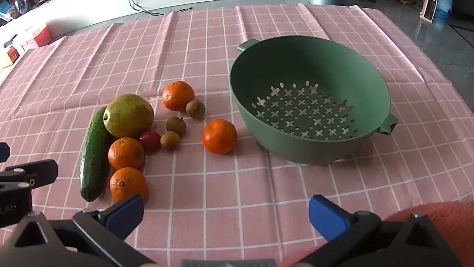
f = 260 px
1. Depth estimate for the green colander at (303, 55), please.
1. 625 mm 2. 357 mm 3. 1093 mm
2. 357 mm
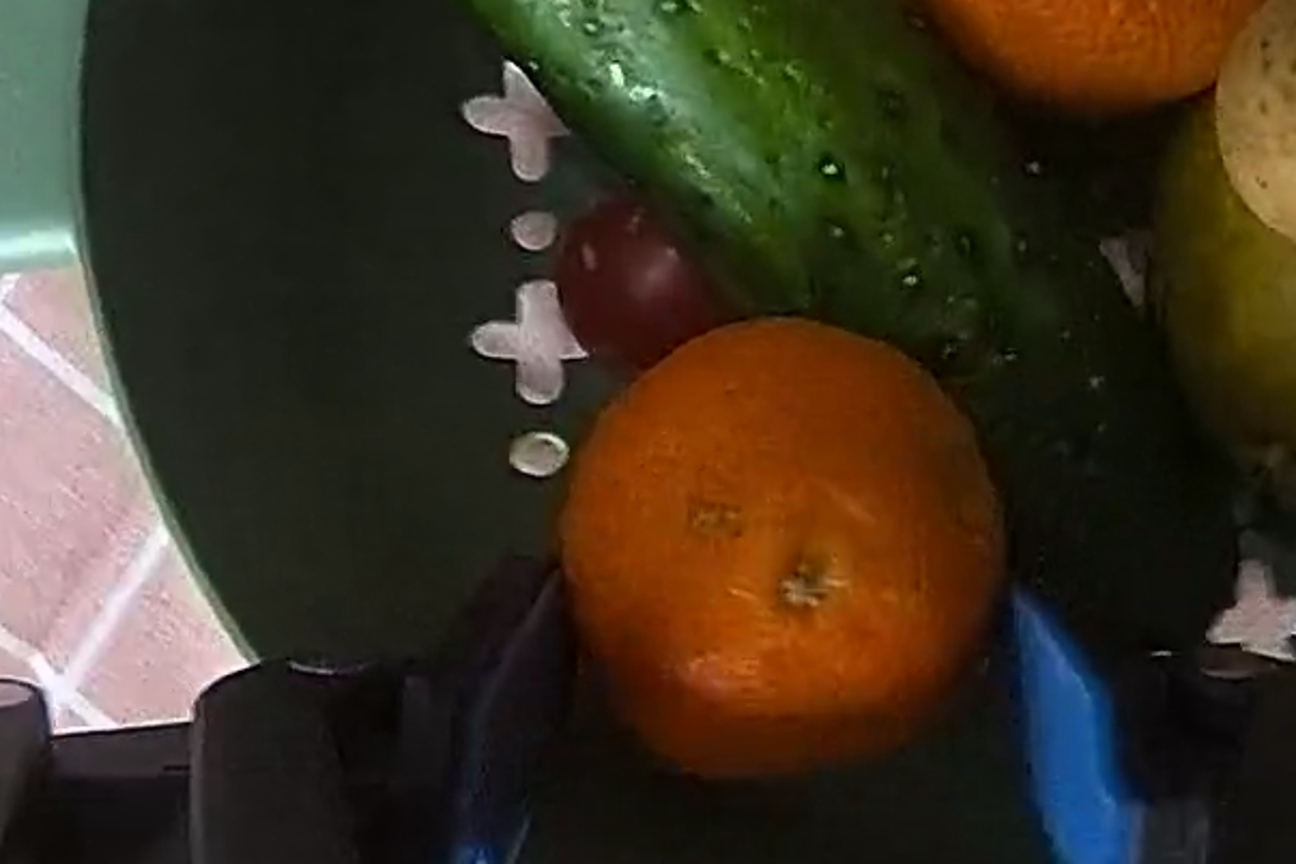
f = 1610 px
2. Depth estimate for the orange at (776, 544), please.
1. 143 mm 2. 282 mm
1. 143 mm
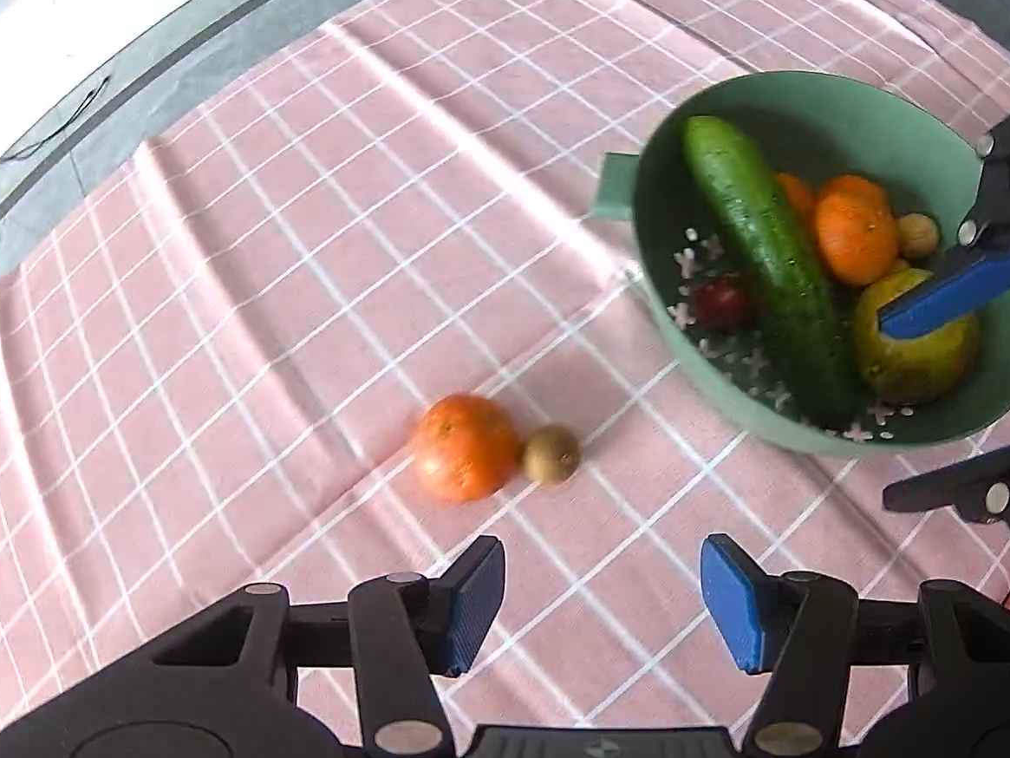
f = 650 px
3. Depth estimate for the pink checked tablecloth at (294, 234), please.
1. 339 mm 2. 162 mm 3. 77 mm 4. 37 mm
1. 339 mm
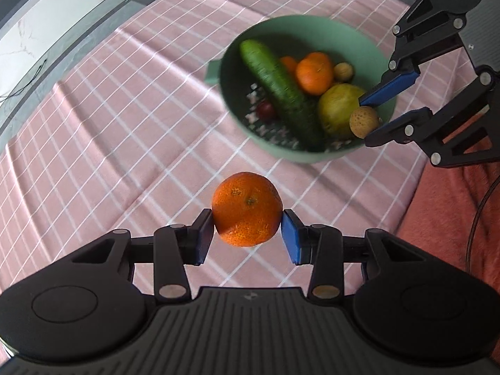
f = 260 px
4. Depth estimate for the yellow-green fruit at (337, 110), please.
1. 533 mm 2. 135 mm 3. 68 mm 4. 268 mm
4. 268 mm
